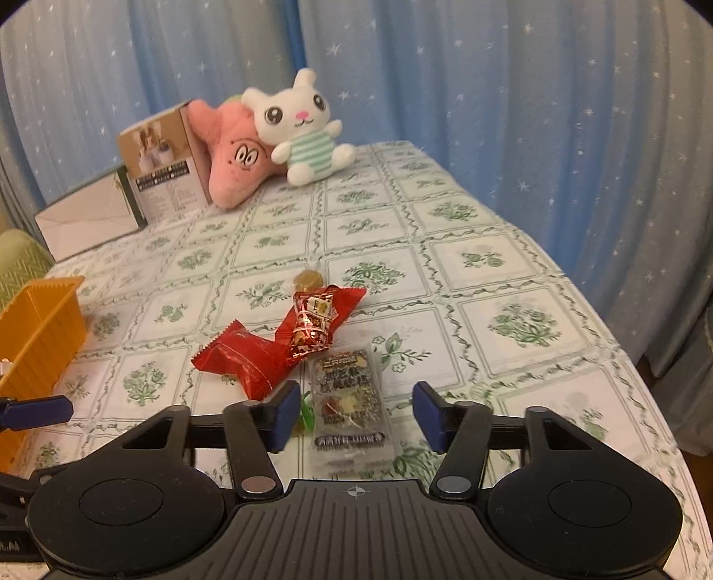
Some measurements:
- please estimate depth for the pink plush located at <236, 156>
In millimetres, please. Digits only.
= 469
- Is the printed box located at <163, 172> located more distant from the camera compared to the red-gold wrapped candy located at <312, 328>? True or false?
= true
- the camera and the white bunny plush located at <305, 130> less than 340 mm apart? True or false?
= false
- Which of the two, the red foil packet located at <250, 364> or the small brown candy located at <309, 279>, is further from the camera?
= small brown candy
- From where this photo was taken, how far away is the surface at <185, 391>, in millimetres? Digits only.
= 223
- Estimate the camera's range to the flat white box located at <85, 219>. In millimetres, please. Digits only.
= 463
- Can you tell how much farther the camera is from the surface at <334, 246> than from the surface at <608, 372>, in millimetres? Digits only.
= 159
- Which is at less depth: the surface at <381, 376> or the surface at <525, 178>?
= surface at <381, 376>
